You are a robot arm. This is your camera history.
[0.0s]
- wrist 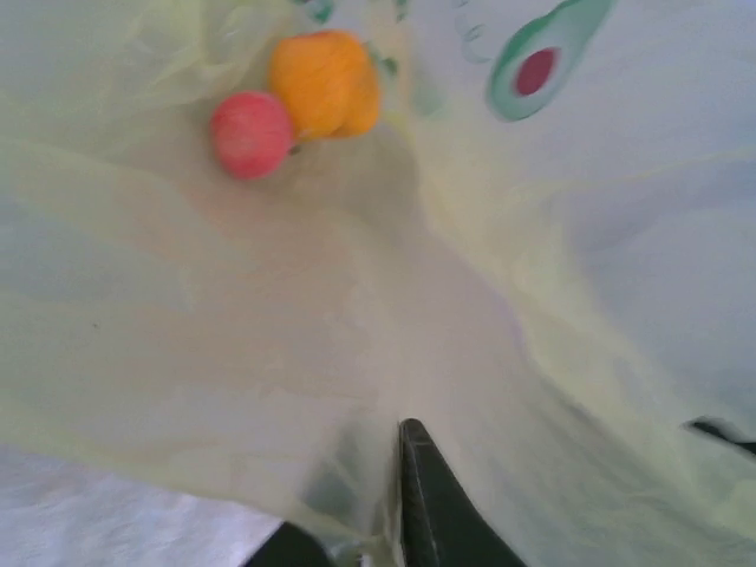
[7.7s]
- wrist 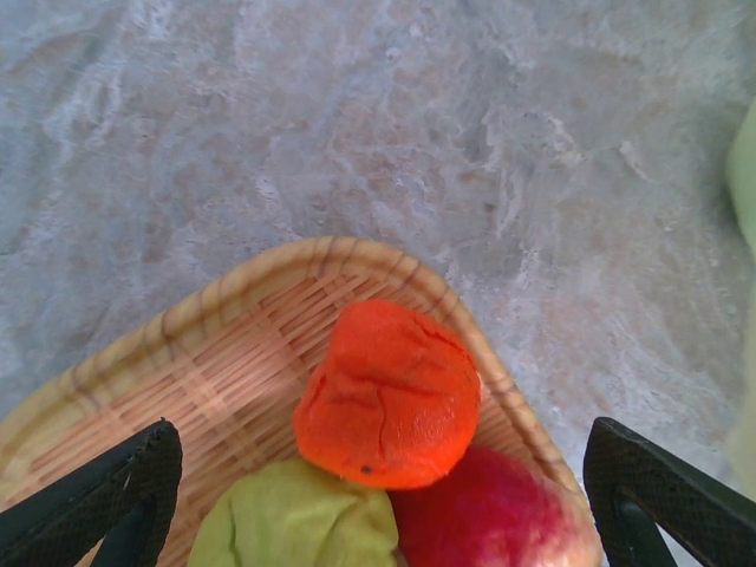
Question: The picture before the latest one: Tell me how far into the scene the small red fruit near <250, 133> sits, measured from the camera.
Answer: Looks like 9.0 inches.

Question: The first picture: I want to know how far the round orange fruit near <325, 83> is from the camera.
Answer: Maybe 9.8 inches.

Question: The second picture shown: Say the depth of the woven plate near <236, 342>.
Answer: Close to 6.8 inches.

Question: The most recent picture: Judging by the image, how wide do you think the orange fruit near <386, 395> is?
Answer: My estimate is 1.9 inches.

